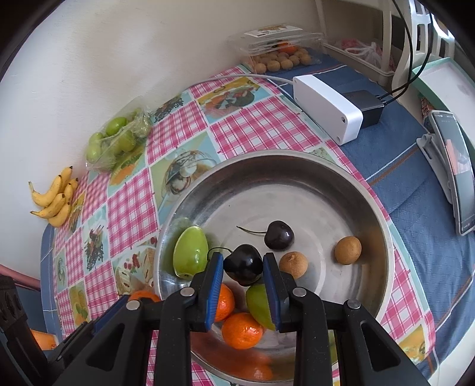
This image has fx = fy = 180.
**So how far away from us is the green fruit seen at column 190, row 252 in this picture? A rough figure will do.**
0.17m.

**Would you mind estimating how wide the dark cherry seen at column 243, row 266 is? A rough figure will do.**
0.03m.

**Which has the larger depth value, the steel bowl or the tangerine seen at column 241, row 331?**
The steel bowl.

